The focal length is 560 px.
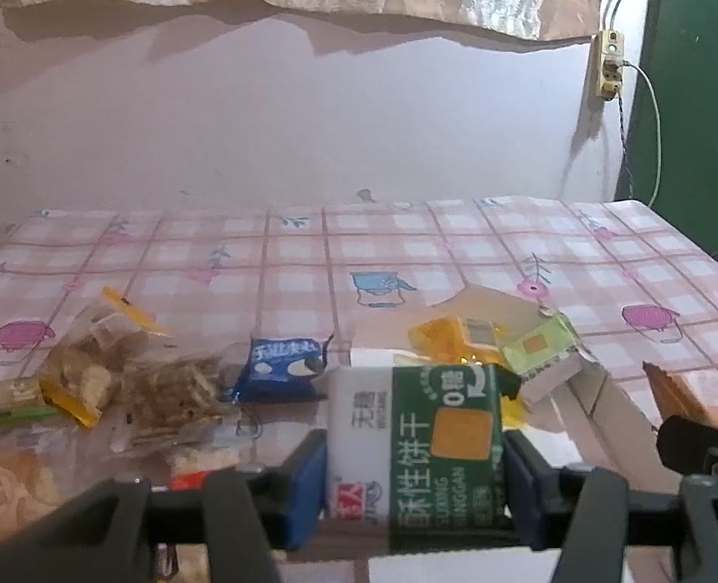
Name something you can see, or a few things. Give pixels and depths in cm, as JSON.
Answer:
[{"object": "light green packet", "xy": [541, 347], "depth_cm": 38.2}]

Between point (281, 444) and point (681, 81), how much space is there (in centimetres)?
107.8

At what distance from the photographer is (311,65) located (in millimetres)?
1031

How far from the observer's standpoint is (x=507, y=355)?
39.2 centimetres

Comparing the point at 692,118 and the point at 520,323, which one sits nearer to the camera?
the point at 520,323

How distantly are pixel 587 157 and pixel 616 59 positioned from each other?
25.7cm

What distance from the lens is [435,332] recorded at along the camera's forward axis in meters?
0.390

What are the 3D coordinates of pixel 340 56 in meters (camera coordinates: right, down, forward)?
(-0.045, -0.463, 1.028)

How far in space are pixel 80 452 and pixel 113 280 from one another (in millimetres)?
228

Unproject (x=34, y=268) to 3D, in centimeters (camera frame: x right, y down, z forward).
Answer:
(-34.8, -2.7, 52.1)

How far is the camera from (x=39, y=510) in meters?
0.249

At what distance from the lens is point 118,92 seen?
987 mm

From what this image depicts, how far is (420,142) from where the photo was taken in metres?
1.147

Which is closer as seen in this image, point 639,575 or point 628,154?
point 639,575

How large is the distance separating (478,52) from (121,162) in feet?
2.528

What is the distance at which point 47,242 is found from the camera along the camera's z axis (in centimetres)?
57.2

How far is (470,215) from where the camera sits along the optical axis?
26.28 inches

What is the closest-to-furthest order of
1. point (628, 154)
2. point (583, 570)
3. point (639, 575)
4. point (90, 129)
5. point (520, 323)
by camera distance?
point (583, 570) → point (639, 575) → point (520, 323) → point (90, 129) → point (628, 154)
